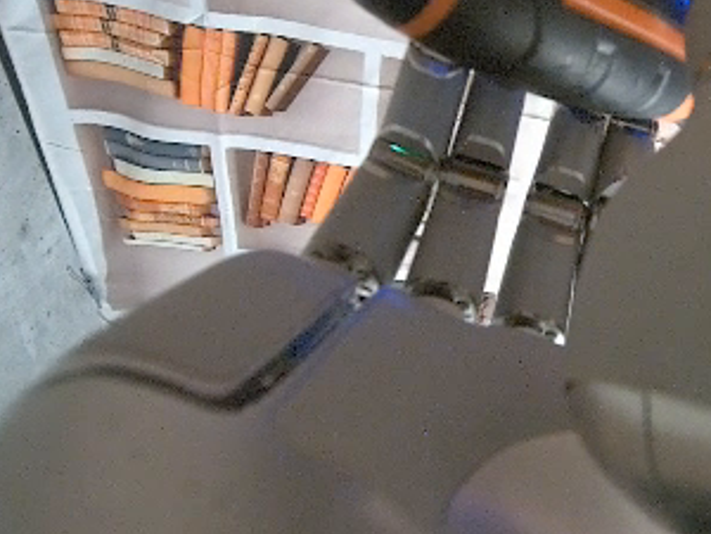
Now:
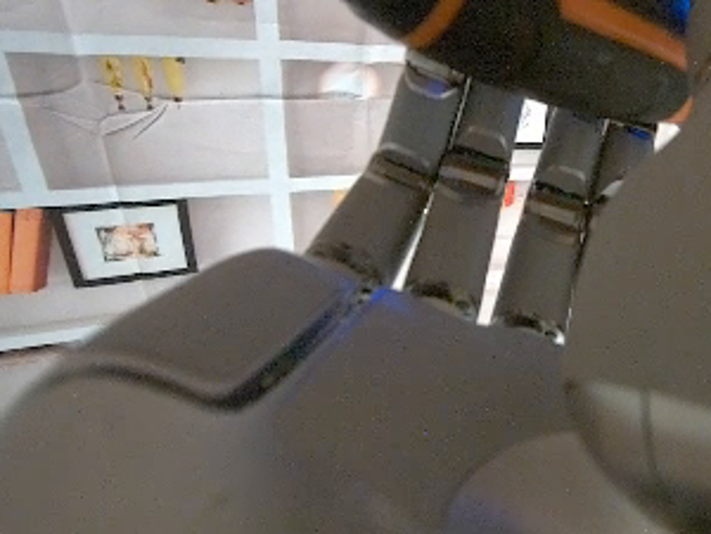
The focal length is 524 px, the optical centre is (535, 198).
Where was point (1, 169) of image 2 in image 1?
[352, 136]
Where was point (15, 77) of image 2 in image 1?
[381, 74]
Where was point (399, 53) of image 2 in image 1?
hidden
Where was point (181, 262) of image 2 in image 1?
hidden
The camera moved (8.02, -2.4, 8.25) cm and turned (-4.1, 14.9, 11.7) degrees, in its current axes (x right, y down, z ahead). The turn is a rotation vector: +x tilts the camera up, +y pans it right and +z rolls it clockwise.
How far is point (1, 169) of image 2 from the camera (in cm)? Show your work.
In image 1: (352, 136)
Lens distortion: small
With the camera's turn undone = (352, 136) rotated by (4.1, -14.9, -11.7) degrees = (163, 146)
Parallax in x = 163 − 1 = 162 px
Pixels from centre = 163 − 535 = -372 px
Depth = (focal length × move right − pixels from centre × move ahead) ÷ parallax = (524 × 8.02 − (-372) × 8.25) ÷ 162 = (4202.48 − (-3069)) ÷ 162 = 7271.48 ÷ 162 = 44.9 cm
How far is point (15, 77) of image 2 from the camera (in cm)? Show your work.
In image 1: (381, 74)
Lens distortion: small, but non-square pixels can throw off triangulation
Estimated depth ≈ 41.9 cm
